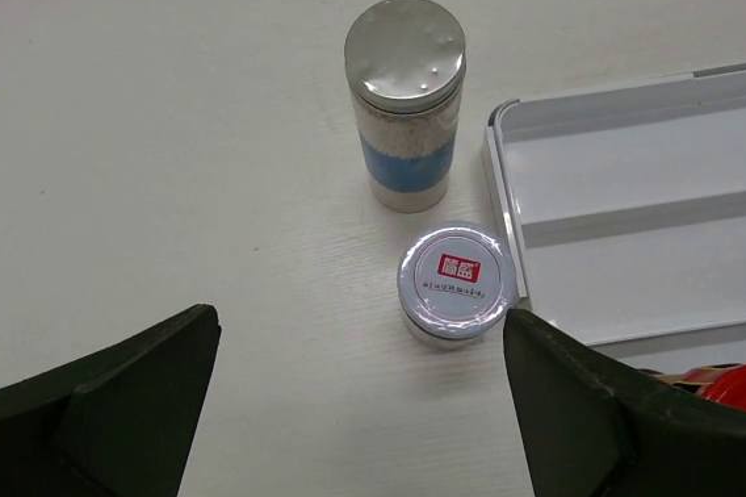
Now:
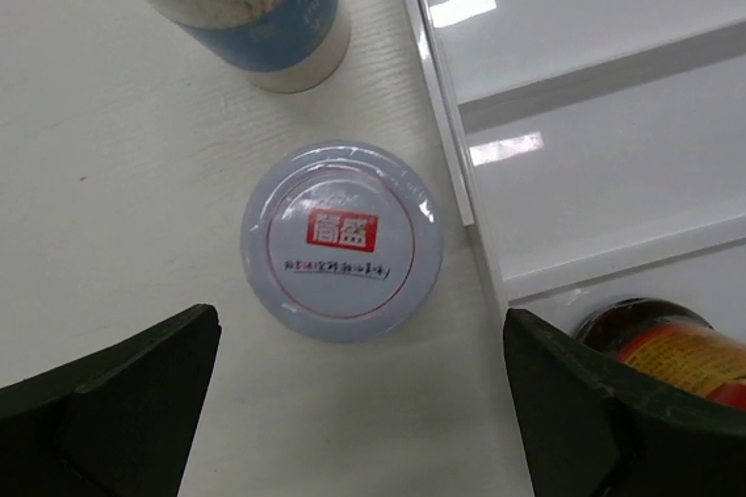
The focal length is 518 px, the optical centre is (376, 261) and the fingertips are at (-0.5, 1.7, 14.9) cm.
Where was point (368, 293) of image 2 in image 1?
[469, 307]
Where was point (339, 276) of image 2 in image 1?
[454, 294]
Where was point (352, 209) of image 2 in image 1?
[466, 257]
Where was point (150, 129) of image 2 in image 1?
[309, 223]
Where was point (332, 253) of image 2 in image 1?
[452, 280]
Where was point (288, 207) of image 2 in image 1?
[428, 252]
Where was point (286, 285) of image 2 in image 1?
[422, 295]
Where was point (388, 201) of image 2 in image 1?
[486, 255]
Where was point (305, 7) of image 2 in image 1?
[440, 159]
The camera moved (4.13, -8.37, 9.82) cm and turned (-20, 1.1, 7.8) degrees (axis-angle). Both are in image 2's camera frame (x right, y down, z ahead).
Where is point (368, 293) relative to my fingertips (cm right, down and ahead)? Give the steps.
In image 1: (469, 307)
Lens distortion: small
Without the rotation = (469, 307) rotated by (20, -1.1, -7.8) degrees = (455, 111)
Shift in y = 111 - 293 = -182 px
Pixels from centre = 111 - 261 = -150 px
Depth = (focal length · move down - pixels from centre · move ahead) / shift = (518 · (-8.37) - (-150) · 9.82) / (-182) = (-4335.66 - (-1473)) / (-182) = -2862.66 / (-182) = 15.7 cm
Right of the camera = (x - centre x) · depth / focal length = (368 - 376) · 15.7 / 518 = -0.2 cm
Down from the camera = (y - centre y) · depth / focal length = (293 - 261) · 15.7 / 518 = 1.0 cm
From the fingertips = (right, down, depth) - fingertips = (-0.2, 1.0, 15.7) - (-0.5, 1.7, 14.9) = (0.3, -0.7, 0.8) cm
Between the fingers? maybe
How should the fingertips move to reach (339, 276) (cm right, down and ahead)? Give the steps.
In image 1: (454, 294)
Lens distortion: small
Without the rotation = (454, 294) rotated by (20, -1.1, -7.8) degrees = (438, 99)
Shift in y = 99 - 276 = -177 px
Pixels from centre = 99 - 261 = -162 px
Depth = (focal length · move down - pixels from centre · move ahead) / shift = (518 · (-8.37) - (-162) · 9.82) / (-177) = (-4335.66 - (-1590.84)) / (-177) = -2744.82 / (-177) = 15.5 cm
Right of the camera = (x - centre x) · depth / focal length = (339 - 376) · 15.5 / 518 = -1.1 cm
Down from the camera = (y - centre y) · depth / focal length = (276 - 261) · 15.5 / 518 = 0.4 cm
From the fingertips = (right, down, depth) - fingertips = (-1.1, 0.4, 15.5) - (-0.5, 1.7, 14.9) = (-0.6, -1.3, 0.6) cm
Between the fingers? maybe
